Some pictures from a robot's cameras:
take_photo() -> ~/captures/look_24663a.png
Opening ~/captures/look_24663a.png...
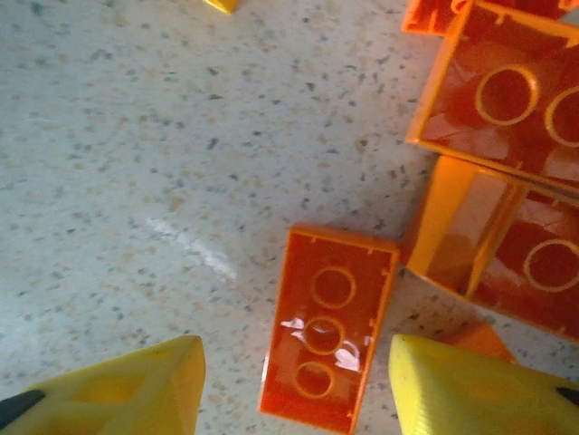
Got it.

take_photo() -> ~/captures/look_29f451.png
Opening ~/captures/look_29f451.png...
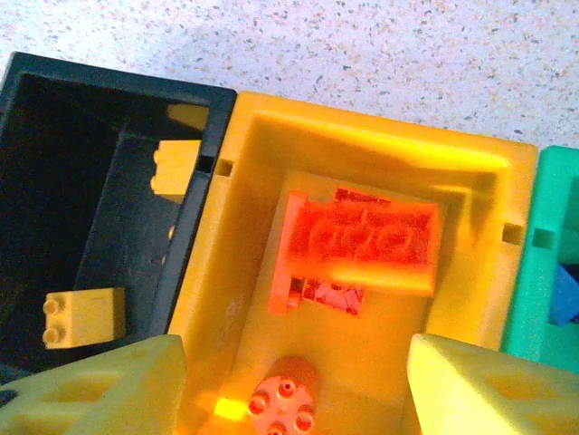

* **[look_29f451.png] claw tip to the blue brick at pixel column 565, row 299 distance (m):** 0.14
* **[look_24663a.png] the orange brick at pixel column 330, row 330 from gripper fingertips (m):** 0.02
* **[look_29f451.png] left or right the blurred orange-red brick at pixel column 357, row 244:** right
